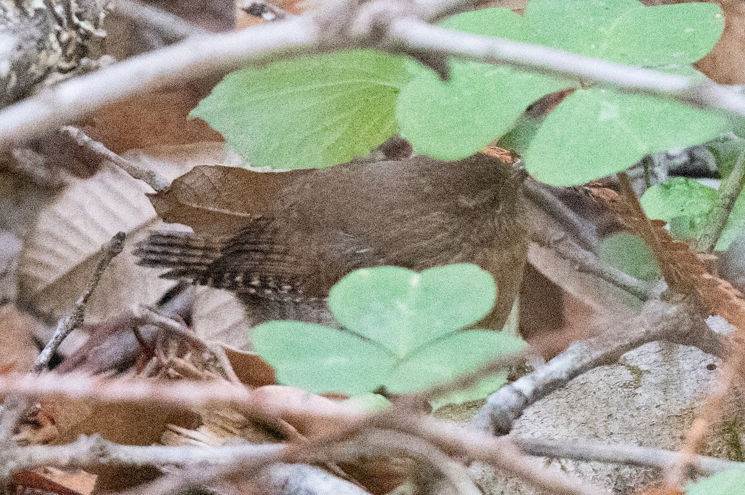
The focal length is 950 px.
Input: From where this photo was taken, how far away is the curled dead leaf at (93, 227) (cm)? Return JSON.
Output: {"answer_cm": 27.5}
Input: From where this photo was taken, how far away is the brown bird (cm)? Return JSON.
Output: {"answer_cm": 22.8}
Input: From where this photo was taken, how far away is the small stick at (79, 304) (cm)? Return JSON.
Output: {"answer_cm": 23.9}
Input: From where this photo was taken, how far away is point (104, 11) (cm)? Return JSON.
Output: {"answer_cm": 31.5}
